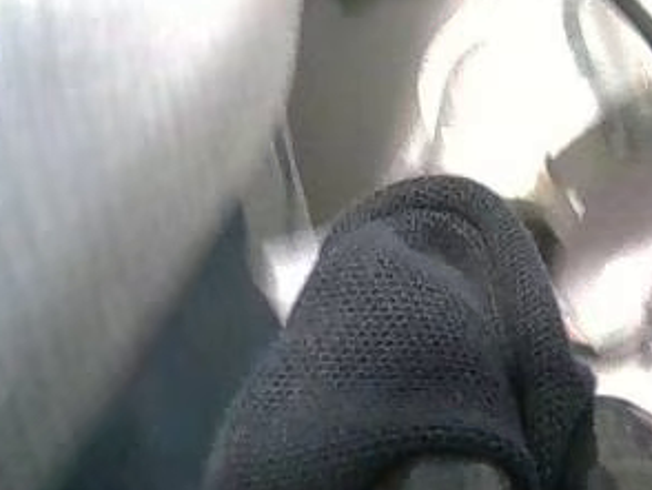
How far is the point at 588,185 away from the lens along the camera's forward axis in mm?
268

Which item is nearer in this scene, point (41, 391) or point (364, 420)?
point (364, 420)

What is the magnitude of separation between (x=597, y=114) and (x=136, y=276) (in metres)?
0.13

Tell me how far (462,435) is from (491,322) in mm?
14

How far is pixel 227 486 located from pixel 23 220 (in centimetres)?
11.5

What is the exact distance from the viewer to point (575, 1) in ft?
0.82

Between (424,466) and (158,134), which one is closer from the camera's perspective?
(424,466)

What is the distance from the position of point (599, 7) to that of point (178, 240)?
0.13 m

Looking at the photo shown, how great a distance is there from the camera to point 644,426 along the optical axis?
0.08 meters

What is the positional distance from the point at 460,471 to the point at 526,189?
0.20m

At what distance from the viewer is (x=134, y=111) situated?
0.699 feet

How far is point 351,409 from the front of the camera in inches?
3.03

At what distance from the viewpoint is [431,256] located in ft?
0.29

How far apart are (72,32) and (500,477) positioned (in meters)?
0.14

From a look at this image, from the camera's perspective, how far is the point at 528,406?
82 millimetres

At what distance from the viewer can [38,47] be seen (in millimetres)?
173

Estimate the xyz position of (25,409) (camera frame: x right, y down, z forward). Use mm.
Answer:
(-67, 37, 210)

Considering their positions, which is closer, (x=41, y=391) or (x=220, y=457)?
(x=220, y=457)

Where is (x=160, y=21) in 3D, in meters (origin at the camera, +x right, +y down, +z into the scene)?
(-0.036, -0.049, 0.214)

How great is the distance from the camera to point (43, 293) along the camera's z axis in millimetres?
201

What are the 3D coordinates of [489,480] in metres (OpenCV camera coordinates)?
(0.013, 0.019, 0.071)
